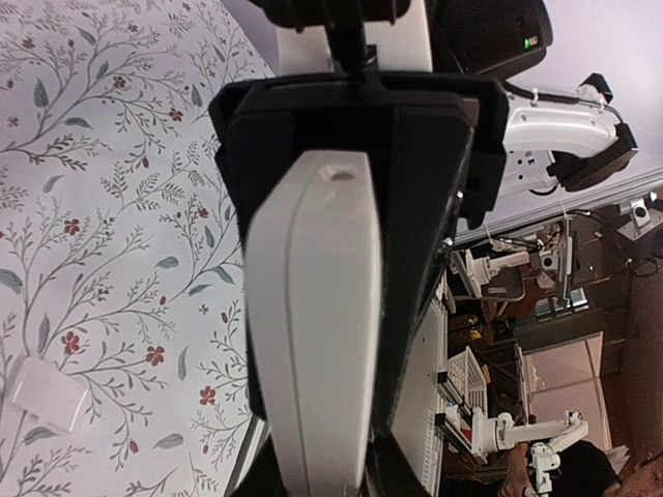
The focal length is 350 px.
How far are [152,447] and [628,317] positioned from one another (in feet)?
16.773

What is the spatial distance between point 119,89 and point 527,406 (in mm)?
3603

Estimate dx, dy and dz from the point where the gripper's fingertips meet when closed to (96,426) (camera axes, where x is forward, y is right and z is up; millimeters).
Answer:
(100, -167, -79)

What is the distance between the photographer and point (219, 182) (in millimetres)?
379

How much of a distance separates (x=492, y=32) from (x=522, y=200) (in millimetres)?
650

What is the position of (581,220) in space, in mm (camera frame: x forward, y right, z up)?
(684, 594, 54)

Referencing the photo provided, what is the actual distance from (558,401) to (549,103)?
3879mm

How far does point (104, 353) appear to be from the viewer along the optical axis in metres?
0.219

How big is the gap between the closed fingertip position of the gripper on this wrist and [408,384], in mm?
610

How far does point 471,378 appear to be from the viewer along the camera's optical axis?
130.0cm

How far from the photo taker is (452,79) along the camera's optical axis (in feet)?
0.316

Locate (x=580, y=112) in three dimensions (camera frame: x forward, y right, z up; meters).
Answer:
(0.231, 0.211, 0.110)

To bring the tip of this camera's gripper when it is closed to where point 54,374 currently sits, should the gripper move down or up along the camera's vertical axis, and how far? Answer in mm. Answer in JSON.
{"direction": "down", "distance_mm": 36}

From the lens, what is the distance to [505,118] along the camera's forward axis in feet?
0.321

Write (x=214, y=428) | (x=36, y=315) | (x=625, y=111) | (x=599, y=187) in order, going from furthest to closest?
1. (x=599, y=187)
2. (x=625, y=111)
3. (x=214, y=428)
4. (x=36, y=315)

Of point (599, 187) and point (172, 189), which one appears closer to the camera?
point (172, 189)

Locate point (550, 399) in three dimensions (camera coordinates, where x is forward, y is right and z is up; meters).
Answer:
(2.948, 2.318, -1.631)

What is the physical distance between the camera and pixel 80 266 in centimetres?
22.2

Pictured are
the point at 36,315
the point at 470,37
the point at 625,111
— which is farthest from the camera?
the point at 625,111

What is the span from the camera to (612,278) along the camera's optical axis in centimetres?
345.9

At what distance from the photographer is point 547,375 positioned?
2984 millimetres

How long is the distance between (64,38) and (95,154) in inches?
5.23

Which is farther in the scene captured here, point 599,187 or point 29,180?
point 599,187

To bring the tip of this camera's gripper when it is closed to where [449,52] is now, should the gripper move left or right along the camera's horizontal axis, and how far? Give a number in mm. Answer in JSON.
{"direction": "right", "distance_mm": 55}

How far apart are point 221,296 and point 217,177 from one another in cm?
13.5

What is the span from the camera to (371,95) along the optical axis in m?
0.086
